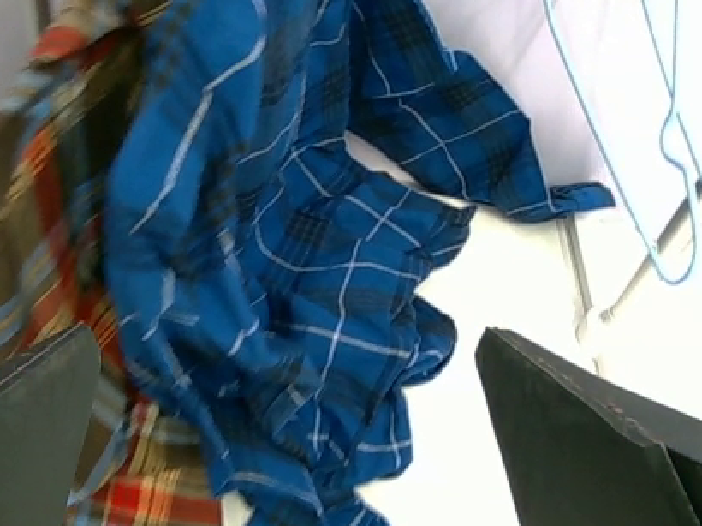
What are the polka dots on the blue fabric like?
It's plaid, not polka-dotted.

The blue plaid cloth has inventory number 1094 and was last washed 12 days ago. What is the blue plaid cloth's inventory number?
The blue plaid cloth's inventory number is 1094.

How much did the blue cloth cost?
Can't tell from the photo.

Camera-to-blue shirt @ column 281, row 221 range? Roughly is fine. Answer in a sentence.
In camera coordinates, the blue shirt @ column 281, row 221 has a depth of 65 centimeters.

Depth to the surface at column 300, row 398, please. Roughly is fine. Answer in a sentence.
From the viewpoint of this photo, the surface at column 300, row 398 is 46 centimeters away.

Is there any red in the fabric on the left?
Yes, the fabric on the left has red in it.

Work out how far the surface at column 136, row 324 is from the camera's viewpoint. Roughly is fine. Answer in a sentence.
The distance from the camera to the surface at column 136, row 324 is 33 centimeters.

